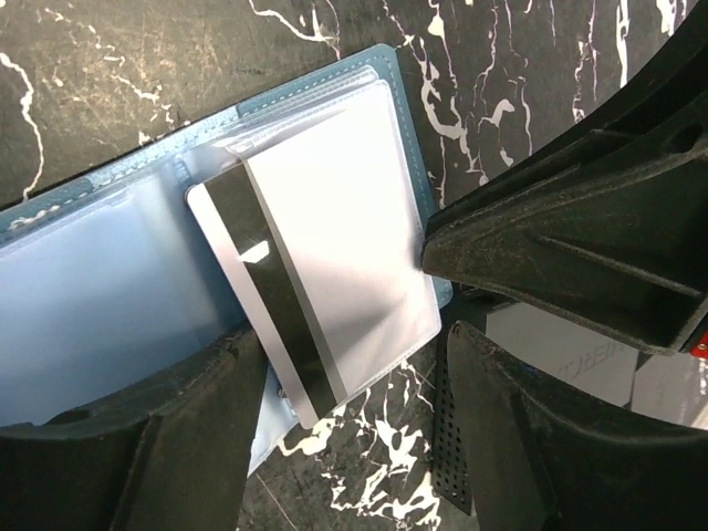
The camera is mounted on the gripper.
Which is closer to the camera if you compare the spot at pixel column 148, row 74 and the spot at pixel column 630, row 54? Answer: the spot at pixel column 148, row 74
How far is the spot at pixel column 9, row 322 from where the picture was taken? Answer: 10.7 centimeters
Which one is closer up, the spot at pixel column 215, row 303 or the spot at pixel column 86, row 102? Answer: the spot at pixel column 86, row 102
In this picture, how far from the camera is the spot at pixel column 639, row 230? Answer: 13.4 centimeters
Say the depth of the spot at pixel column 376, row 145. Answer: 14.3 centimeters
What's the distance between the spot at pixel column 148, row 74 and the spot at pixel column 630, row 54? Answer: 25.6 centimeters
